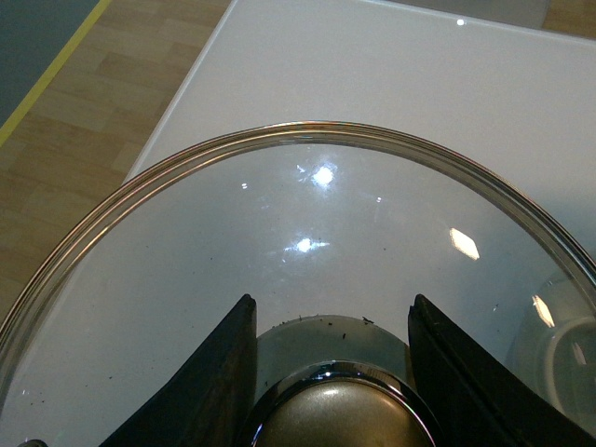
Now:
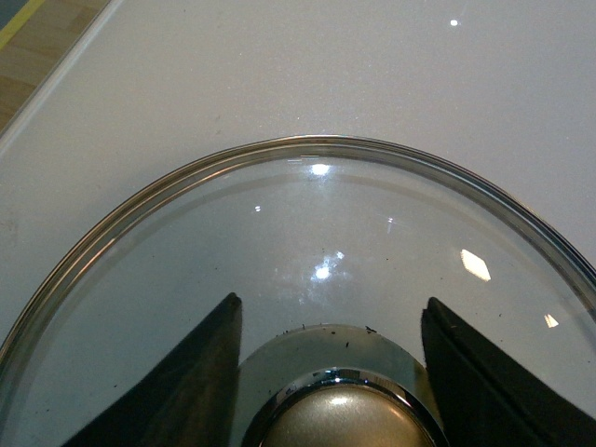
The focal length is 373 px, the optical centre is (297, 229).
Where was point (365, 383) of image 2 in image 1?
moved
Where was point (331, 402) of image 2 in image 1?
moved
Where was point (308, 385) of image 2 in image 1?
moved
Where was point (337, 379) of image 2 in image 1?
moved
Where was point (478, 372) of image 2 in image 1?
on the gripper
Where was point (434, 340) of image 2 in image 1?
on the gripper
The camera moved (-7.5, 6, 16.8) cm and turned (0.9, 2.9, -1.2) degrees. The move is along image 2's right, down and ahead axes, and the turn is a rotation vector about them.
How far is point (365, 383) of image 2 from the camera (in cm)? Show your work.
Match in image 1: it moved, so can't triangulate
Estimated depth ≈ 7.8 cm
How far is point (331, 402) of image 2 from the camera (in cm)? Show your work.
Match in image 1: it moved, so can't triangulate
Estimated depth ≈ 7.7 cm
